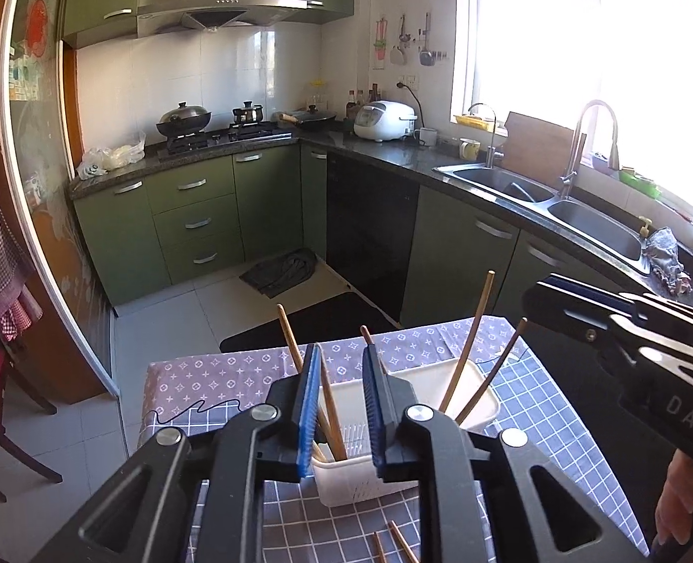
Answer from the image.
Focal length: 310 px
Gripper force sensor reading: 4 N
Of the white plastic basket at pixel <489, 406> and the surface at <547, 453>, which lies nearer to the camera?
=> white plastic basket at pixel <489, 406>
The surface at <414, 49> or the small table at pixel <221, 382>, which one's closer?
=> small table at pixel <221, 382>
Find the depth of the surface at <260, 241>. [meters]
=> 1.81
how far away is the sink counter at pixel <568, 211> from the camera in this shot
[meters]
=> 0.90
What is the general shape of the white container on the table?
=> Rectangular with rounded corners
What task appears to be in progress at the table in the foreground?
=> Sorting chopsticks and utensils
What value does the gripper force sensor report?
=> The gripper force sensor reports 4 N.
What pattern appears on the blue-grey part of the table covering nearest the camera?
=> It has a grid of thin white lines forming squares.
